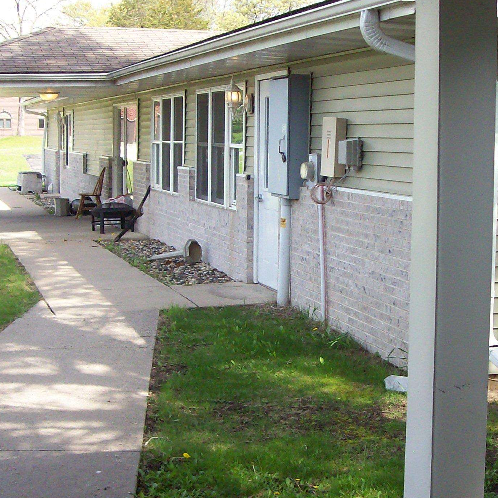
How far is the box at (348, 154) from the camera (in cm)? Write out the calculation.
Edge pixels: (350, 137), (350, 169)
True size ≈ 24.7 cm
Size in the image = 169 − 137 = 32 px
Focal length ≈ 1080 px
Depth = focal length × true size / size in the image = 1080 × 24.7 / 32 = 833.6 cm
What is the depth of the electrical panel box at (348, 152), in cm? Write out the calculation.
Edge pixels: (350, 137), (350, 169)
True size ≈ 24.8 cm
Size in the image = 169 − 137 = 32 px
Depth = focal length × true size / size in the image = 1080 × 24.8 / 32 = 837.0 cm
